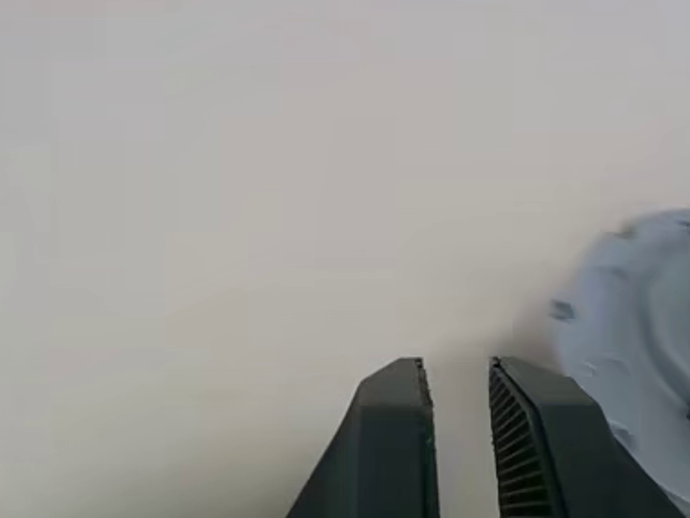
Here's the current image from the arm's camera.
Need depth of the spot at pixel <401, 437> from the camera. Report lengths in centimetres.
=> 7.1 cm
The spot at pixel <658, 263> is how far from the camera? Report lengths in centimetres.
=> 16.2 cm
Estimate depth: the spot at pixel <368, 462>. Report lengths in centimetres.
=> 6.8 cm
